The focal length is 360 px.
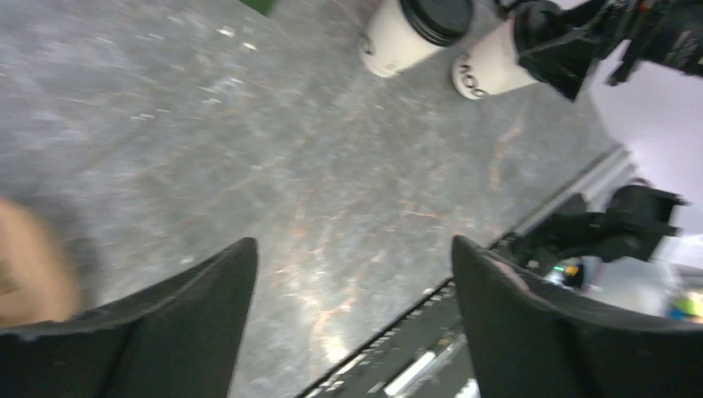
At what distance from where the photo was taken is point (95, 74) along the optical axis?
0.978 feet

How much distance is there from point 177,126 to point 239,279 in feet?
0.823

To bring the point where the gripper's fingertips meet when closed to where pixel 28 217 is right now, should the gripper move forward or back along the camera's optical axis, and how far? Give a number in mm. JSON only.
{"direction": "forward", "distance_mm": 67}

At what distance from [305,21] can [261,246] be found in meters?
0.254

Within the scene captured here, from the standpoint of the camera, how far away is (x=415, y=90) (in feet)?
1.510

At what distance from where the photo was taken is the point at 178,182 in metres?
0.316

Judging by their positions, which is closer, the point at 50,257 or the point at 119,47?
the point at 50,257

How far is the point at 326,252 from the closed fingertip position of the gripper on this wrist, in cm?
22.7

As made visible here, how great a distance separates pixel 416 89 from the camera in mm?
461

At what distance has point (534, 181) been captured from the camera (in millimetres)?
546

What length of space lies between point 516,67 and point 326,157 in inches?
9.20

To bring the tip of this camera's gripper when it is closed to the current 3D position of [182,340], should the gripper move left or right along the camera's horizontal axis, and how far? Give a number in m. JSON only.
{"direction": "left", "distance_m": 0.039}

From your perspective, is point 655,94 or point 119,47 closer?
point 119,47

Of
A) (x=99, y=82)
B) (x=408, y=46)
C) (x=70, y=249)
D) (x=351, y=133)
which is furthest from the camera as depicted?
(x=351, y=133)

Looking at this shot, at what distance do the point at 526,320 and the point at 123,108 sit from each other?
13.51 inches

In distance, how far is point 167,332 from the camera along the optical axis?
0.251 ft

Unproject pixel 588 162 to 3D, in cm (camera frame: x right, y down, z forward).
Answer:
(40.6, -6.5, 62.5)

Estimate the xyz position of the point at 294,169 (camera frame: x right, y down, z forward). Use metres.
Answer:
(-0.064, -0.031, 0.368)

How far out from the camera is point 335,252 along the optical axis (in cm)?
37.7

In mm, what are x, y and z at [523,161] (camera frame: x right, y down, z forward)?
(253, -59, 542)

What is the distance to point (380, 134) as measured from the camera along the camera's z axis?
42.5 centimetres

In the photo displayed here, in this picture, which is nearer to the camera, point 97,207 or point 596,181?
point 97,207

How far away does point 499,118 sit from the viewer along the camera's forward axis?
1.737ft

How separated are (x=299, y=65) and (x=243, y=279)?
0.314 meters

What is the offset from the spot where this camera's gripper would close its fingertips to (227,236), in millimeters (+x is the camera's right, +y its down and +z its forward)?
(-117, 15, 179)

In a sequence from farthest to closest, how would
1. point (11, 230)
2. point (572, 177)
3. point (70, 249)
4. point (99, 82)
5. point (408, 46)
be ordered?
1. point (572, 177)
2. point (408, 46)
3. point (99, 82)
4. point (70, 249)
5. point (11, 230)

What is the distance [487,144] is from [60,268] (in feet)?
1.596
